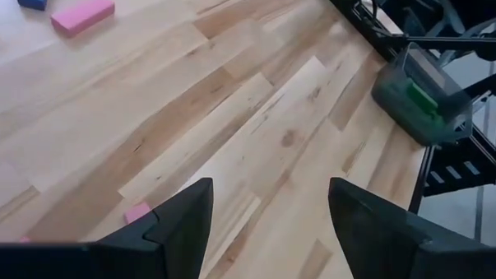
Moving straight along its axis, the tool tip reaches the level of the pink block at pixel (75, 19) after 25 centimeters.
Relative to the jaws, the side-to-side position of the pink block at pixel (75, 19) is 22 centimeters left.
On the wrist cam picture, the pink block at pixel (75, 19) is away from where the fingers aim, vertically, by 9 centimeters up.
